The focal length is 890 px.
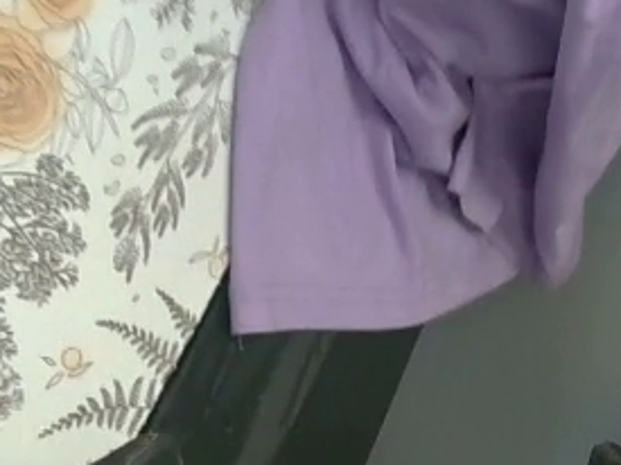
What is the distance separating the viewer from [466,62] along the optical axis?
1.359 feet

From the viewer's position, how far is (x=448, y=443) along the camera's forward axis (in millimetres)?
466

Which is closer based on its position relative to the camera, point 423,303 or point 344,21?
point 344,21

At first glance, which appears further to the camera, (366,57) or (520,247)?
(520,247)

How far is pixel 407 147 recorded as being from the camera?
0.428 m

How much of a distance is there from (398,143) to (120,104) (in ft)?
0.490

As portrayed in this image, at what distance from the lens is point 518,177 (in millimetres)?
485

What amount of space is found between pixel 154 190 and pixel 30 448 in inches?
4.01

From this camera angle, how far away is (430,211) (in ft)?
1.475

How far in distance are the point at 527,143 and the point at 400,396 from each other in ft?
0.494

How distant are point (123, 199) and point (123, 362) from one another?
0.057 m

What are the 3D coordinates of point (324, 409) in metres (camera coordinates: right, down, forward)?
(0.006, 0.080, 0.393)

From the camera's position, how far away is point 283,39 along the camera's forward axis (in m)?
0.382

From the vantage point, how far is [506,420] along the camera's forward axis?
0.515 metres

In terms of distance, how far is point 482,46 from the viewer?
0.408 m

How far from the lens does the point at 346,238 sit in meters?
0.405

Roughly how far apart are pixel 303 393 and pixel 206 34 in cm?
15.3

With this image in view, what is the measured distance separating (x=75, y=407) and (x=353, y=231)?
15.8 centimetres

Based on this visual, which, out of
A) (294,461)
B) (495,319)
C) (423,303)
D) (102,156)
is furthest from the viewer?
(495,319)

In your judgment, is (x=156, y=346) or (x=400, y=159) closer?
(x=156, y=346)

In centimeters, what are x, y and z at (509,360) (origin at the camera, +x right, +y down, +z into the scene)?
(11.9, 7.6, 52.0)

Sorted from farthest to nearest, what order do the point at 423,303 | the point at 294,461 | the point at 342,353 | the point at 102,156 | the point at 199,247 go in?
the point at 423,303 > the point at 342,353 > the point at 294,461 > the point at 199,247 > the point at 102,156

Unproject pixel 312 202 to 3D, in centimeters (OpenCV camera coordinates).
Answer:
(0.2, -1.2, 39.0)
